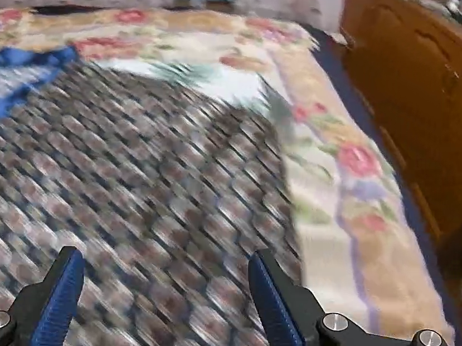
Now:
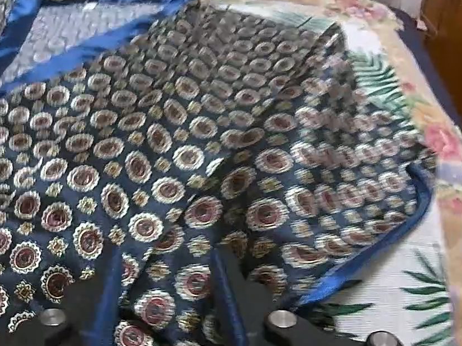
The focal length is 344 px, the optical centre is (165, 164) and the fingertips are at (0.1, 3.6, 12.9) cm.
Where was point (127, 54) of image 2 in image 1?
[6, 130]
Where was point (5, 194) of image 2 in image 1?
out of view
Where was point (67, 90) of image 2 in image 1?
out of view
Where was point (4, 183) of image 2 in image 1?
out of view
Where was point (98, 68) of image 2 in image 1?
out of view
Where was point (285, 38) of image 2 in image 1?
[156, 97]
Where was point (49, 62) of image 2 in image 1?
out of view
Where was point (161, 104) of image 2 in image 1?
[25, 188]
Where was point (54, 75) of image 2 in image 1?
out of view
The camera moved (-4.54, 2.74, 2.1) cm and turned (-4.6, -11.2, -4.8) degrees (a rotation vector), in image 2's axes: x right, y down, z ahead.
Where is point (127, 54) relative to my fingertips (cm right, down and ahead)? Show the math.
Same point in image 1: (6, 130)
Lens distortion: too large to triangulate
Depth by eye ≈ 25.8 cm
Right of the camera ≈ -3.0 cm
Down from the camera ≈ -8.7 cm
From the fingertips = (right, down, depth) − fingertips = (-3.0, -8.7, 25.8) − (0.1, 3.6, 12.9) = (-3.1, -12.3, 12.9) cm
Would closing now pinch that exact spot? no
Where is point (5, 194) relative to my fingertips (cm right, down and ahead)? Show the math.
Same point in image 1: out of view, so can't triangulate
Depth by eye ≈ 17.0 cm
Right of the camera ≈ -8.6 cm
Down from the camera ≈ 1.6 cm
From the fingertips = (right, down, depth) − fingertips = (-8.6, 1.6, 17.0) − (0.1, 3.6, 12.9) = (-8.7, -2.0, 4.1) cm
Would closing now pinch that exact spot? no
